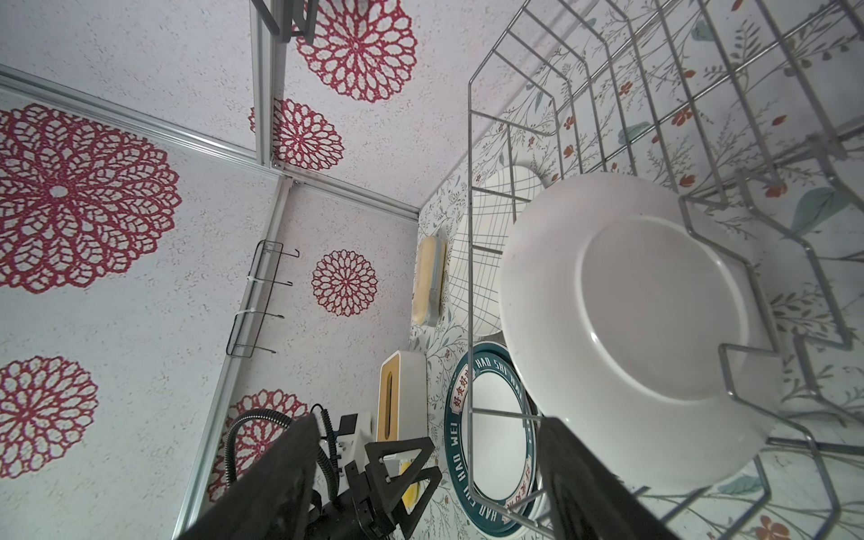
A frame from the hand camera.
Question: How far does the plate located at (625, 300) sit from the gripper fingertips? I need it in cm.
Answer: Something like 13.2 cm.

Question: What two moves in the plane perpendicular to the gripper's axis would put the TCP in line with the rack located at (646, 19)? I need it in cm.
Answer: Move the gripper 23.8 cm to the right and 16.1 cm up.

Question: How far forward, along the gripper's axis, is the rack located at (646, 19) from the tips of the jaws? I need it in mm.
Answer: It's 335 mm.

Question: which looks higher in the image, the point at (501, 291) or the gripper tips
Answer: The point at (501, 291) is higher in the image.

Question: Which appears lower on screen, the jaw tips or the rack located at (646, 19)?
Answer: The jaw tips are lower in the image.

